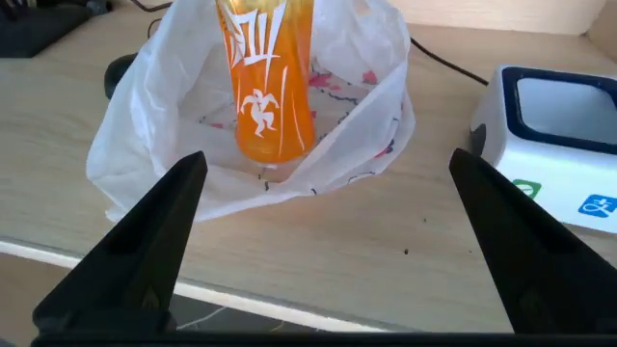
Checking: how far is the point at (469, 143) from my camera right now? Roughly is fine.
roughly 282 mm

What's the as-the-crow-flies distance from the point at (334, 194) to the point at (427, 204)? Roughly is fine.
roughly 69 mm

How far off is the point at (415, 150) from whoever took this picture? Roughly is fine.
roughly 272 mm

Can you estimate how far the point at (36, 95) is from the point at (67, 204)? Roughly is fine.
roughly 202 mm

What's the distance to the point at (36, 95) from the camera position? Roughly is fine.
roughly 354 mm

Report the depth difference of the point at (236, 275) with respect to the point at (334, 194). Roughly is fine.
roughly -43 mm

